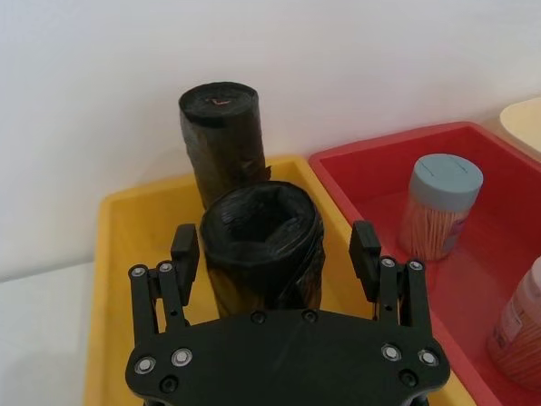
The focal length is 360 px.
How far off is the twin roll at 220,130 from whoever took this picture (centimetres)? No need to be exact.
Around 19cm.

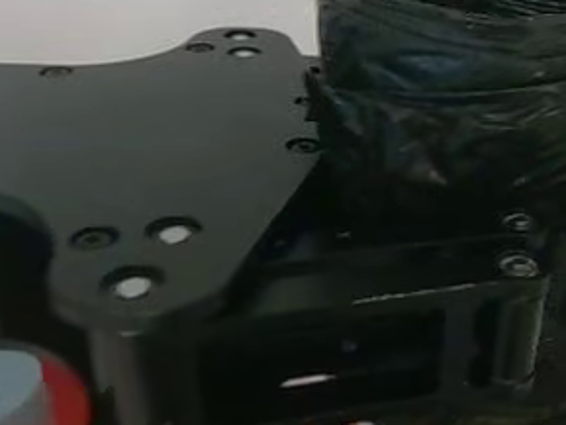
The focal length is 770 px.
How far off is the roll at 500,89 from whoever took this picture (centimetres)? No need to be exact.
Around 8cm.

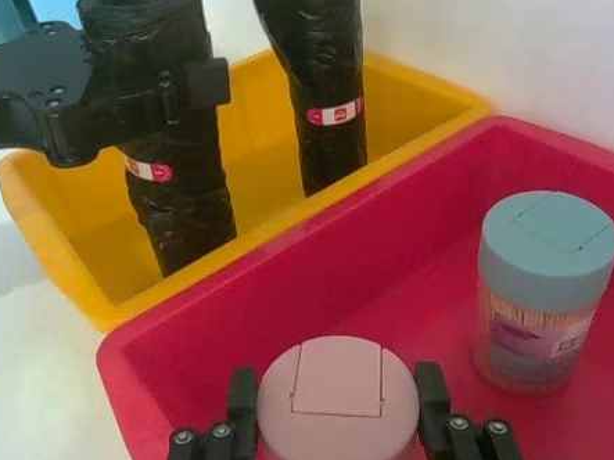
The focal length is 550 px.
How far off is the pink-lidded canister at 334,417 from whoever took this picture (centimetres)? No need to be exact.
Around 15cm.

